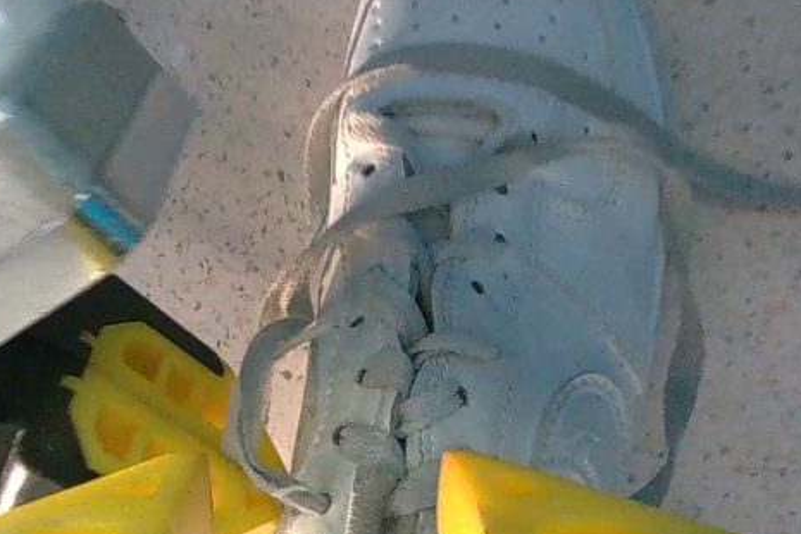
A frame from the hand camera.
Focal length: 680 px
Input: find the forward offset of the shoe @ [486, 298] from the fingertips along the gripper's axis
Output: Approx. 6.4 centimetres.
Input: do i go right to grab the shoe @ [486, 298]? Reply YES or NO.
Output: YES.
